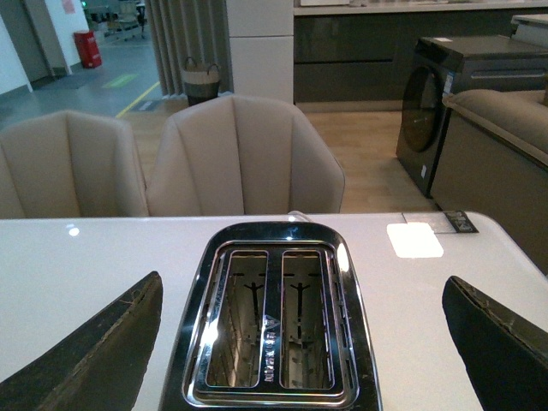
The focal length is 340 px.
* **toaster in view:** yes
